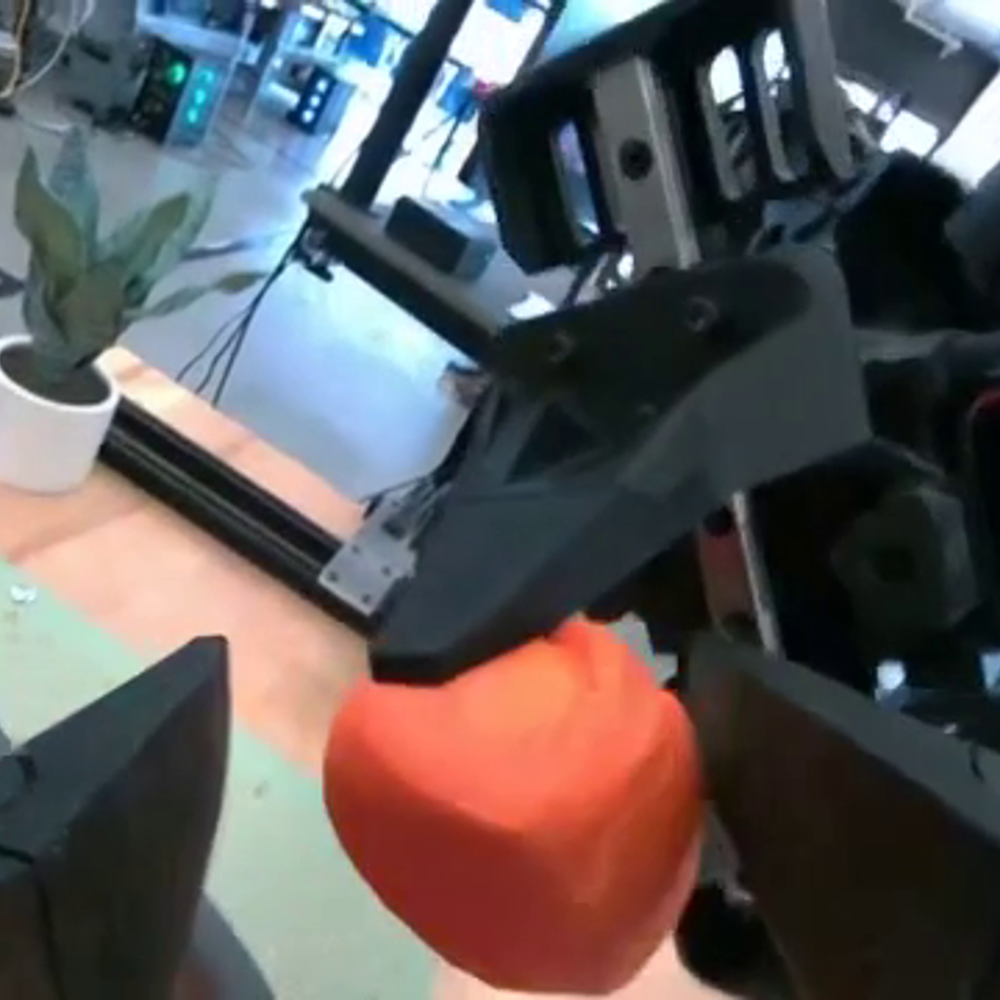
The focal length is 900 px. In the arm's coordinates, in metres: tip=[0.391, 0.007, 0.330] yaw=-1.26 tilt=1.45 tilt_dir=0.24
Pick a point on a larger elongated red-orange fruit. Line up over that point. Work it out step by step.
Larger elongated red-orange fruit: at (512, 776)
Going straight down, the gripper lands at: (457, 665)
Gap right in the picture ≈ 0.001 m
Gap up in the picture ≈ -0.024 m
Picture right, in the arm's axes = (cos(yaw), sin(yaw)) = (cos(-1.26), sin(-1.26)) = (0.306, -0.952)
Picture up, in the arm's axes = (-sin(yaw), cos(yaw)) = (0.952, 0.306)
Move = gap right × picture right + gap up × picture up = 0.001 × (0.306, -0.952) + (-0.024) × (0.952, 0.306) = (-0.023, -0.008) m
New position = tip + move = (0.391, 0.007) + (-0.023, -0.008) = (0.368, -0.001) m
Distance to move = √((-0.023)² + (-0.008)²) = 0.024 m
Lined up already (within 0.02 m)? 0.024 ≥ 0.02, so no
